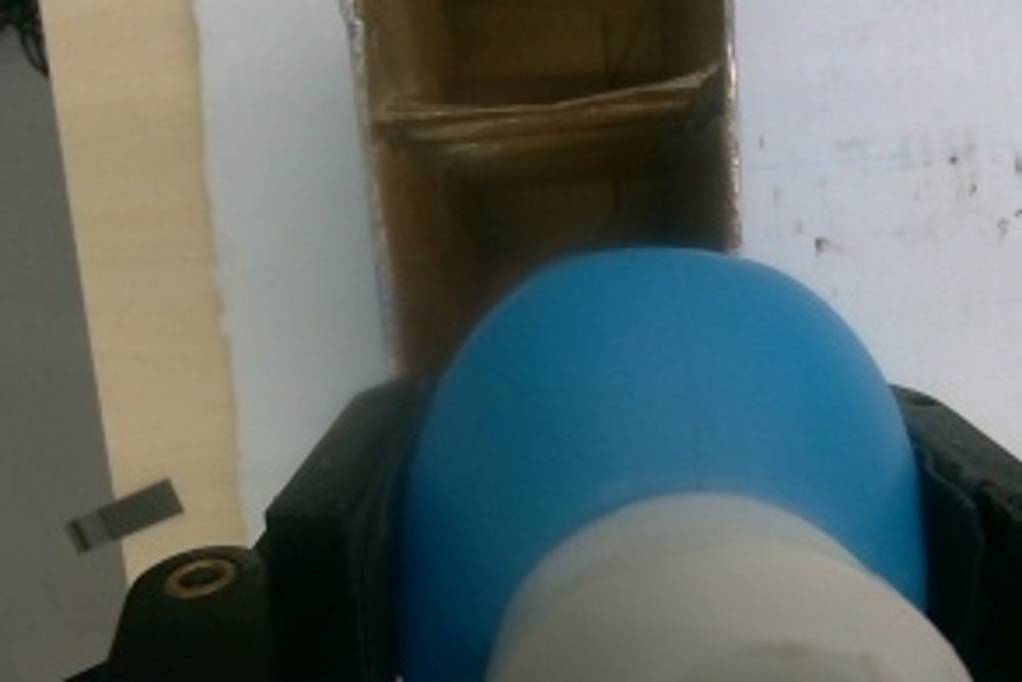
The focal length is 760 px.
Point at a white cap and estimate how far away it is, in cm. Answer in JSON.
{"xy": [757, 680], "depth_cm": 5.0}
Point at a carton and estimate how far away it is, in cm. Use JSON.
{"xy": [544, 64], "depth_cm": 36.8}
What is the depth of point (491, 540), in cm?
7.4
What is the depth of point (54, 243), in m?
1.06
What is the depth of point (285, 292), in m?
0.39
